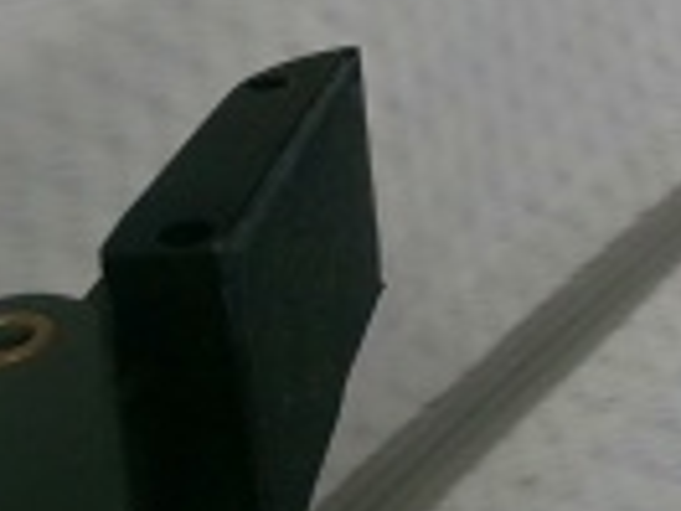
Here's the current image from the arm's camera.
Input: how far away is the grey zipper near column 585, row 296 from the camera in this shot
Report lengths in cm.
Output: 15.5 cm
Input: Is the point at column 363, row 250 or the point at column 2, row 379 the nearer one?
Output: The point at column 2, row 379
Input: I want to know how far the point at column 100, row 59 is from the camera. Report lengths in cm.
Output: 15.9 cm
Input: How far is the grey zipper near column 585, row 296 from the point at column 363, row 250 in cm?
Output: 4.9 cm
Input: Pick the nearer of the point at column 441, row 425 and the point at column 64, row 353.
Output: The point at column 64, row 353
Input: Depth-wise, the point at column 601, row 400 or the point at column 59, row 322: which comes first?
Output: The point at column 59, row 322
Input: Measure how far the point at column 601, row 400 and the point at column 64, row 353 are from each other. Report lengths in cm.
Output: 9.2 cm
